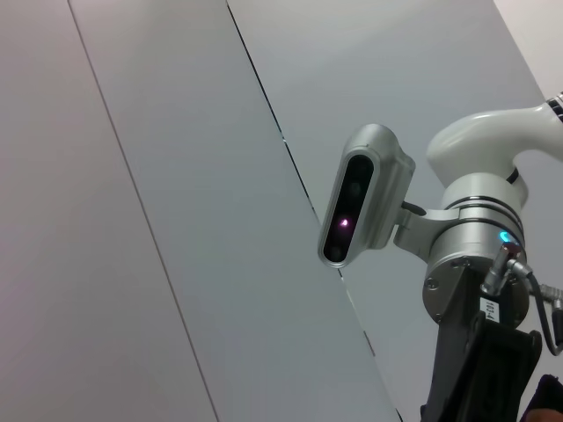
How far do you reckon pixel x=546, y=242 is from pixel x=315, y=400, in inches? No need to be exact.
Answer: 17 inches
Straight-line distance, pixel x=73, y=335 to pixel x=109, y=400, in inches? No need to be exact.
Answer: 3 inches
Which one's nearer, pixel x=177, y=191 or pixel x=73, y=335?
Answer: Pixel x=73, y=335
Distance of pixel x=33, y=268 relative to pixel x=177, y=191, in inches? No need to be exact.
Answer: 10 inches
